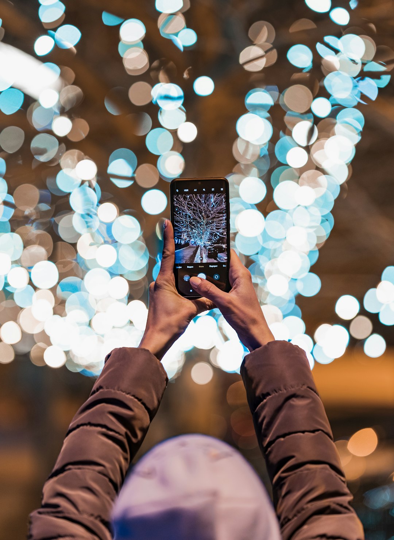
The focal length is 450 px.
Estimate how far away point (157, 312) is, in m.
0.55
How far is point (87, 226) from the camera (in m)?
0.82
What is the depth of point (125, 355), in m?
0.44
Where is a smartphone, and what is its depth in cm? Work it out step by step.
Position in the image: (200, 232)
Opposite edges: (198, 297), (199, 178)
Apparent span = sqrt((199 - 198)**2 + (297 - 178)**2) = 119 px
True span ~ 15.5 cm
Distance = focal length * true span / apparent span = 450 * 15.5 / 119 = 58.6 cm
